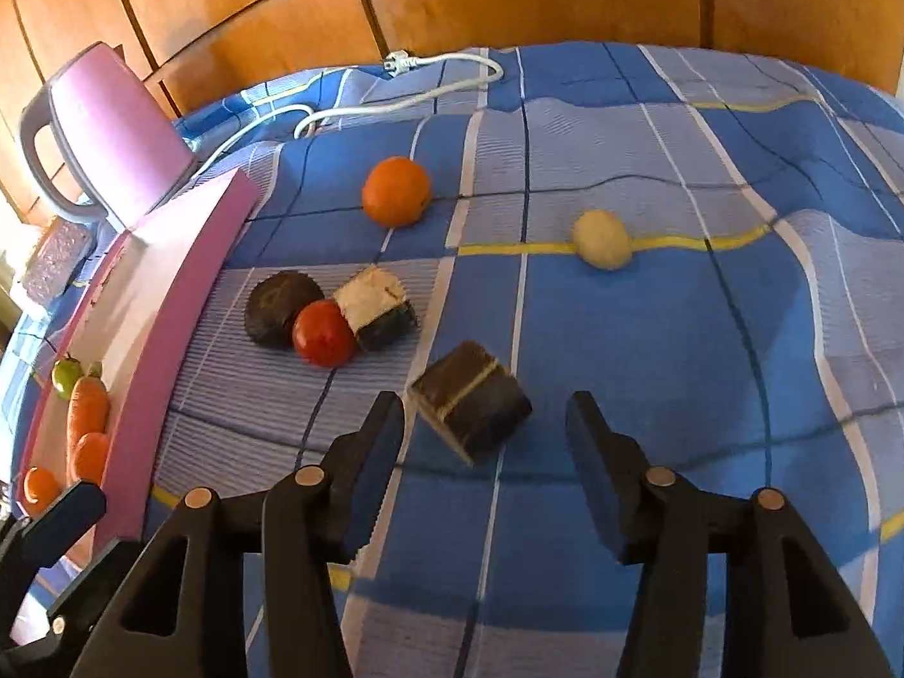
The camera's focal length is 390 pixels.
Since the blue checked cloth at (685, 360) won't move, the orange at (397, 191) must go to the right in the image to meet it.
Vertical direction in the photo, the orange at (397, 191) to the red tomato at (323, 333): down.
In the image, the pale ball is, relative to the red tomato at (323, 333), on the right.
To place the dark round fruit at (282, 306) at the pale ball, the robot would have to move it horizontally to the right in the image.
toward the blue checked cloth at (685, 360), the camera-relative depth direction for the orange at (397, 191): closer
Sliding the orange at (397, 191) over to the dark round fruit at (282, 306) would move it in the image in this vertical direction: down.
In this shot, the vertical image direction of the blue checked cloth at (685, 360) with respect to the orange at (397, 191) is down.
